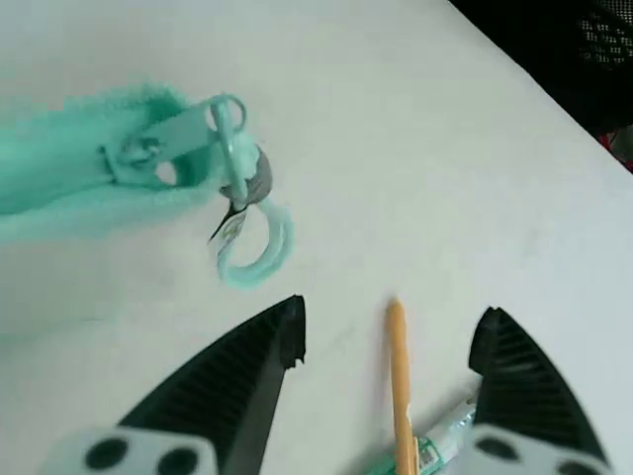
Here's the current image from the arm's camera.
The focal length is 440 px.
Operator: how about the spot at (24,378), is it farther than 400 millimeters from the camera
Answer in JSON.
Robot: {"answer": false}
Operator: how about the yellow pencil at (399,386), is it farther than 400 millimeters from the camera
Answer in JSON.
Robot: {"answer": false}
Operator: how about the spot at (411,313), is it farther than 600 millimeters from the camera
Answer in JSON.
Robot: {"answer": false}
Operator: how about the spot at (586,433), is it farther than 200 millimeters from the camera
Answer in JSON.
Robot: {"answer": false}
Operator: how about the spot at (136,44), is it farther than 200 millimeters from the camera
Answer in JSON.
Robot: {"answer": true}
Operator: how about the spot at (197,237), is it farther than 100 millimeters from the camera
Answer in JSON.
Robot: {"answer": true}
